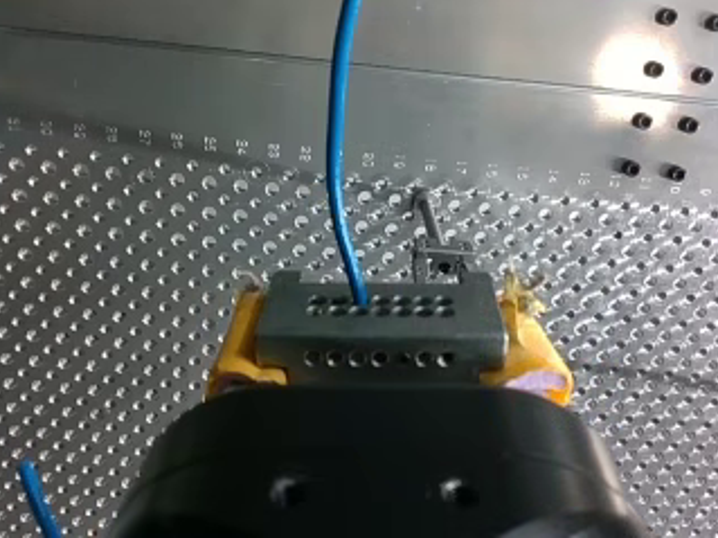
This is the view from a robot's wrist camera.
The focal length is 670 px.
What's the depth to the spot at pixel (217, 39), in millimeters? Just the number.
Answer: 403
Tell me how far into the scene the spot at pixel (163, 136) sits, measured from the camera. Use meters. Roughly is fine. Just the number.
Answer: 0.43
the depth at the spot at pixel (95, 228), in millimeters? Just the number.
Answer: 450
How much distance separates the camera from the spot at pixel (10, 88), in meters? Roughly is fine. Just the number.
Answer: 0.42
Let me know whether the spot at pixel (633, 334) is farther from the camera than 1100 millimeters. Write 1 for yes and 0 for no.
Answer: 0
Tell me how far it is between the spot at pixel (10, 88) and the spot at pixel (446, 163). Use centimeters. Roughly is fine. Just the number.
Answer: 27
